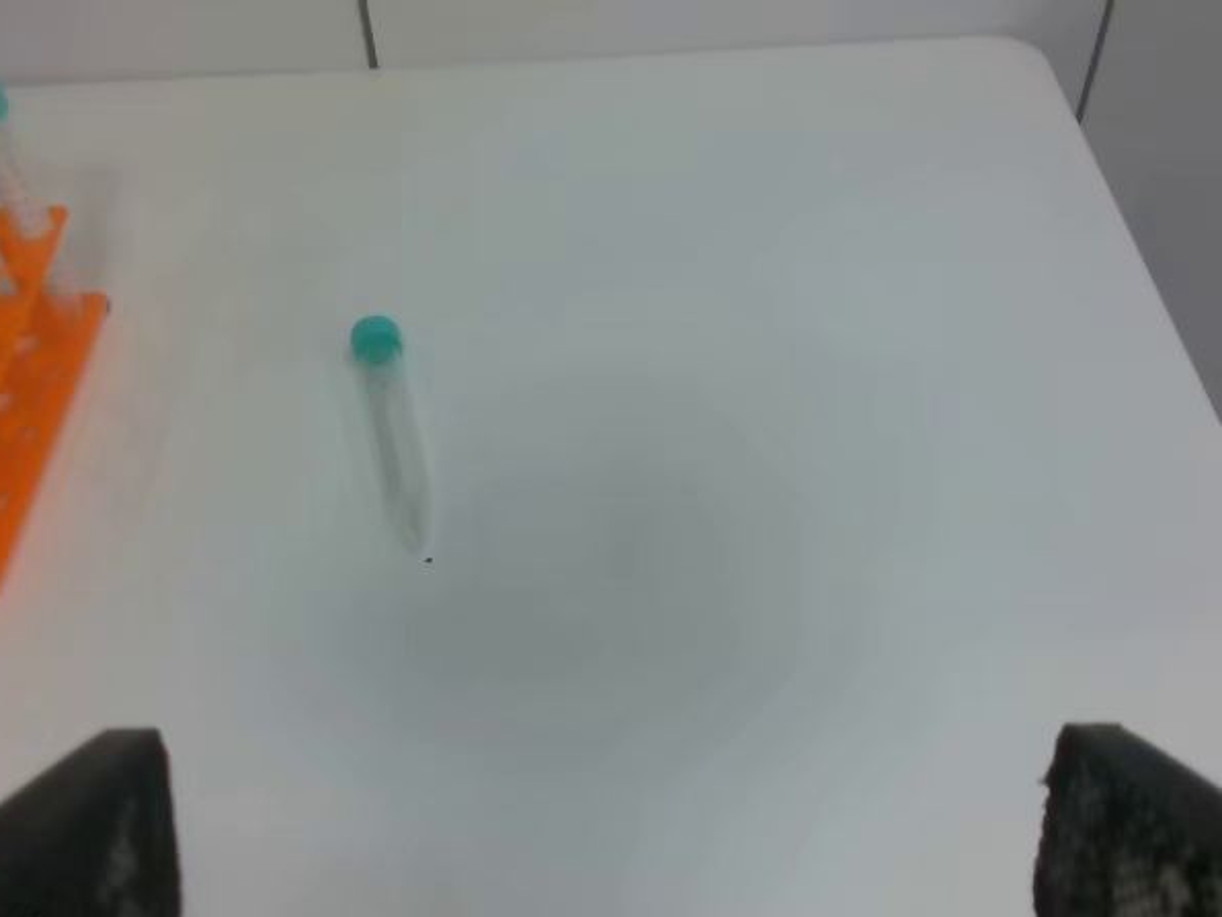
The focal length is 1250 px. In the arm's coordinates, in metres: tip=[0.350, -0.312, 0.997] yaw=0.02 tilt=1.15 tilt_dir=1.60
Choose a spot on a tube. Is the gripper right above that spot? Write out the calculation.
Tube: pixel (392, 435)
Spot straight below the gripper: below the image
Offset right in the image ≈ -0.063 m
Offset up in the image ≈ 0.295 m
Image right, in the arm's axes = (cos(yaw), sin(yaw)) = (cos(0.02), sin(0.02)) = (1.000, 0.020)
Image up, in the arm's axes = (-sin(yaw), cos(yaw)) = (-0.020, 1.000)
Move = offset right × image right + offset up × image up = -0.063 × (1.000, 0.020) + 0.295 × (-0.020, 1.000) = (-0.069, 0.294) m
New position = tip + move = (0.350, -0.312) + (-0.069, 0.294) = (0.281, -0.018) m
Length of the move = √((-0.069)² + 0.294²) = 0.302 m
Lined up (within 0.02 m)? 0.302 ≥ 0.02, so no
